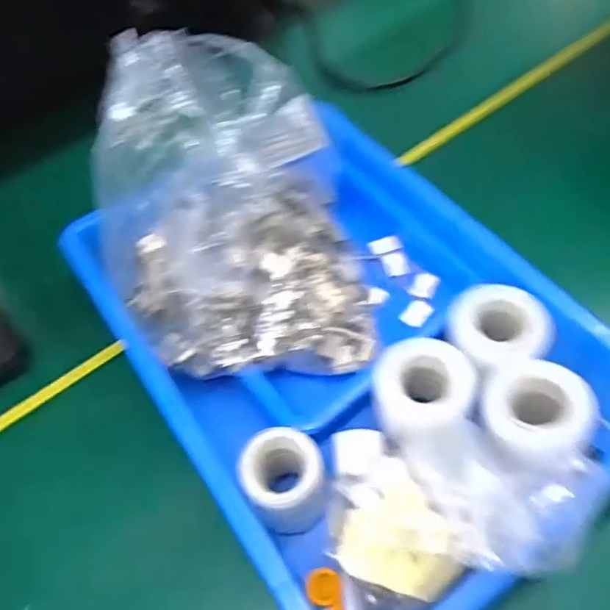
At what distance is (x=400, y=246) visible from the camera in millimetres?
441

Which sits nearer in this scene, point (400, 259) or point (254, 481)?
point (254, 481)

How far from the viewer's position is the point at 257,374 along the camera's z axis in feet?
1.267

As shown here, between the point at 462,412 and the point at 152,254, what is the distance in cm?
23.0

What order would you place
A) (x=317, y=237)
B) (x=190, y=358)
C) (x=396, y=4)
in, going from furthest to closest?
(x=396, y=4) → (x=317, y=237) → (x=190, y=358)

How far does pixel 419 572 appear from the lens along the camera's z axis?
0.296m

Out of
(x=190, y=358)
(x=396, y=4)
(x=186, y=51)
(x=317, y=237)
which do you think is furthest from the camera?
(x=396, y=4)

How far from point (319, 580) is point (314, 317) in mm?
160

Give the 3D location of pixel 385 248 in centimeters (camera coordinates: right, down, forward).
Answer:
(6.2, -4.4, 44.4)

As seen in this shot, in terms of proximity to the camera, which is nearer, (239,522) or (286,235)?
(239,522)

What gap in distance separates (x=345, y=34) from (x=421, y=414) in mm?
681

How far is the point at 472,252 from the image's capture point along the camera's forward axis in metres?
0.400

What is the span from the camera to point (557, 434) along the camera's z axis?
30.9 centimetres

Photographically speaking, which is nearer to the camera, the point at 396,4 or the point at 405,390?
the point at 405,390

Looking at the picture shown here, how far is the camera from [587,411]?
31.2 centimetres

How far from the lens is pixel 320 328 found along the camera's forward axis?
0.389 m

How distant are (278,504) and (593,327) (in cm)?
21.5

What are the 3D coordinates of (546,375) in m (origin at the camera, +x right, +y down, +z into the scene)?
(0.137, 0.040, 0.328)

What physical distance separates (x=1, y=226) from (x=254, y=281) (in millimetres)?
341

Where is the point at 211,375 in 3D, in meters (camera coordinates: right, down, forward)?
(-0.063, 0.047, 0.386)

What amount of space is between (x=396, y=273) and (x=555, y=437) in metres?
0.169

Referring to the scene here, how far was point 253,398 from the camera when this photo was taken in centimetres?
38.8

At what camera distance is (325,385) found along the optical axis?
0.391 m
